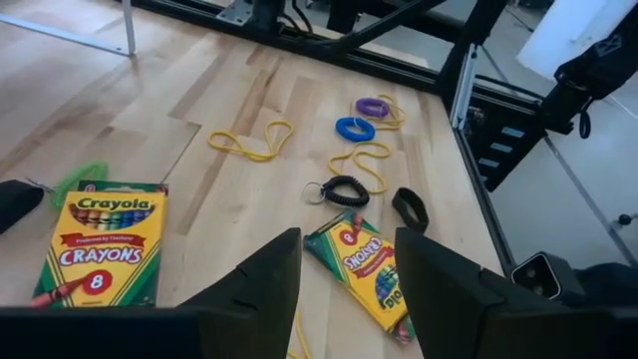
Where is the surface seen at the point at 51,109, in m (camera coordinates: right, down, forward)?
(-0.291, -0.079, 0.344)

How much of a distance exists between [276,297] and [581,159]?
3200 millimetres

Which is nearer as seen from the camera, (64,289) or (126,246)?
(64,289)

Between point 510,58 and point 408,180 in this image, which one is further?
point 510,58

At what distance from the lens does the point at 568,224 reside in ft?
6.09

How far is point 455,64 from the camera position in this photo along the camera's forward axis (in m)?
0.59

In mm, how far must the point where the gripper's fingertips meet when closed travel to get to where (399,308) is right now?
187

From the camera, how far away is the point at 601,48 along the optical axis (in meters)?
0.55

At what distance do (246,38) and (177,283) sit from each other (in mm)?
484

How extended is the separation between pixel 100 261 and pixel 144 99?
0.24m

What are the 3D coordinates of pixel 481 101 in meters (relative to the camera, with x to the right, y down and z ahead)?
(0.314, -0.160, 0.630)

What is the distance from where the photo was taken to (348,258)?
0.29 m

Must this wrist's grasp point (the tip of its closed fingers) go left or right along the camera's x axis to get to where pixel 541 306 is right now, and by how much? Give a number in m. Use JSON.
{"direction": "right", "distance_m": 0.031}

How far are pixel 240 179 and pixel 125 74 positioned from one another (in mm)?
237

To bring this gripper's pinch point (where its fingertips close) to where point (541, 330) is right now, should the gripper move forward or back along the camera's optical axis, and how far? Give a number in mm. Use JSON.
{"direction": "back", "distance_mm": 63}

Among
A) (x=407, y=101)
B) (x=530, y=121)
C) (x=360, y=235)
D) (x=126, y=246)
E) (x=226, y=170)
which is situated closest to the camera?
(x=126, y=246)

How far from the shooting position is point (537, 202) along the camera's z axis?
1.94 m

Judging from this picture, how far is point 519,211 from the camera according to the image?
1824 mm

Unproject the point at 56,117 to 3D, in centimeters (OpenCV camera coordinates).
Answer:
(-28.0, -6.9, 33.7)

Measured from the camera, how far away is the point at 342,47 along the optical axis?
59.2 cm

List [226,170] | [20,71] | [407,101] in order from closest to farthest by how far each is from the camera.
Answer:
[226,170] < [20,71] < [407,101]

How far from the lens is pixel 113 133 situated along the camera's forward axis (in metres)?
0.34

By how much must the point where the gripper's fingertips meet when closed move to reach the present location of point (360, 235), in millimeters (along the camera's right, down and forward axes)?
(27, 32, 202)

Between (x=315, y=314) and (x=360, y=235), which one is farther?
(x=360, y=235)

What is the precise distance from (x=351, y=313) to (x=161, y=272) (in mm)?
154

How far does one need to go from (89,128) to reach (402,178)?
1.183ft

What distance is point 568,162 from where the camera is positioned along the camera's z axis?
7.985 ft
